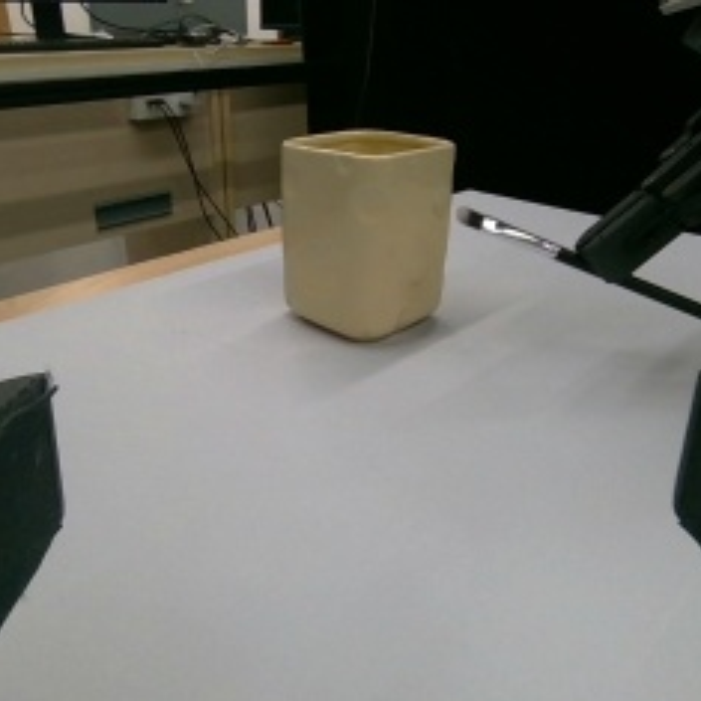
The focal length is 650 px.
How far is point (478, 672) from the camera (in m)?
0.19
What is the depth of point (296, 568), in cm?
23.2
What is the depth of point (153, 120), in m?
1.55
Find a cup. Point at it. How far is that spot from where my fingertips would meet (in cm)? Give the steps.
Where the fingertips would meet: pixel (351, 400), depth ≈ 11.4 cm
Cup: pixel (368, 177), depth ≈ 34.3 cm
Ahead = object depth - fingertip depth = 34.3 - 11.4 = 22.9 cm
Right of the fingertips ≈ 2.9 cm
Down from the fingertips ≈ -10.3 cm
Total distance = √(ahead² + right² + down²) = √(22.9² + 2.9² + (-10.3)²) = 25.3 cm
